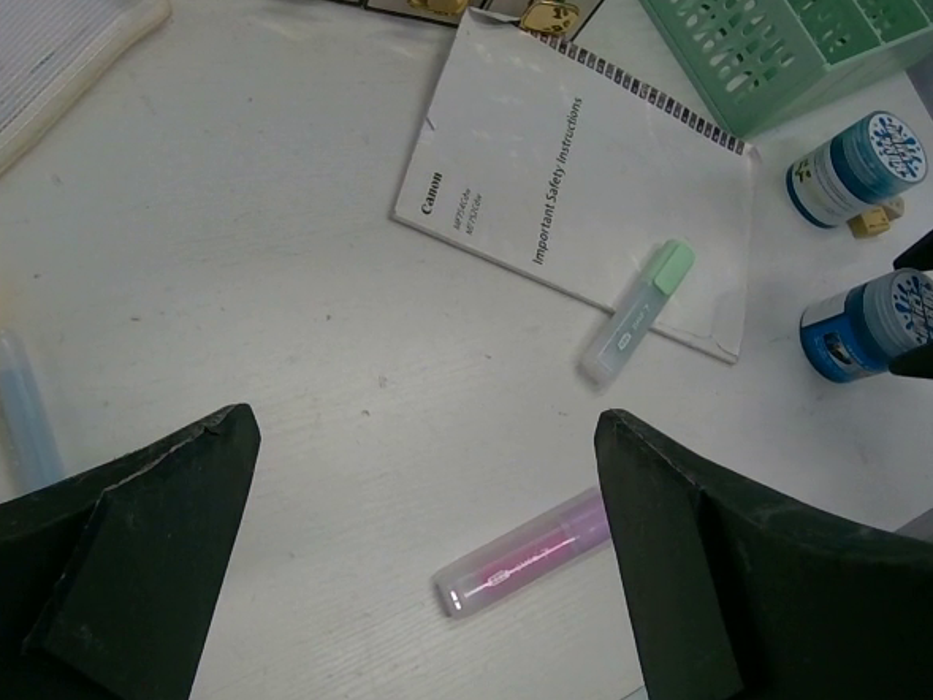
Sliding the blue-lidded jar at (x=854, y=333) straight sideways out of the frame, which way is the longer trip, left or right? Return JSON.

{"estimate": "left"}

Pushing the blue-lidded jar from its left side in the image, would it travel toward the middle or the edge of the photo? Return JSON.

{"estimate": "the edge"}

Seen from the wrist camera, should the robot steer its gripper right or left to approach the green-capped highlighter at (x=618, y=338)? Return JSON.

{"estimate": "right"}

Moving the green-capped highlighter at (x=618, y=338) the least distance sideways to touch a side border, which border, left or right, would it touch? Return JSON.

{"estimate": "right"}

